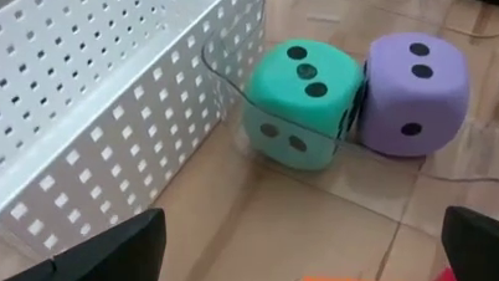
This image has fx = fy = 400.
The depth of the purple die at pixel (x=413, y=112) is 33 cm.
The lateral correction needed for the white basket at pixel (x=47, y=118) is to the left.
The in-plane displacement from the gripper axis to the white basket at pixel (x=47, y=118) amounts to 22 cm to the left and 4 cm down.
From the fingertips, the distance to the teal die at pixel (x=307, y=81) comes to 22 cm.
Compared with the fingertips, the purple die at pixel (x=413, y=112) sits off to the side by 11 cm to the right.
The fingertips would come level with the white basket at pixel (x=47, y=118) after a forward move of 26 cm.
